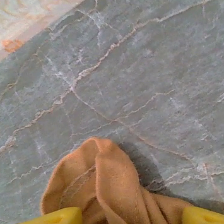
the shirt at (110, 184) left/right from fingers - 1 centimeter to the left
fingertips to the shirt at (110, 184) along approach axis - 1 centimeter
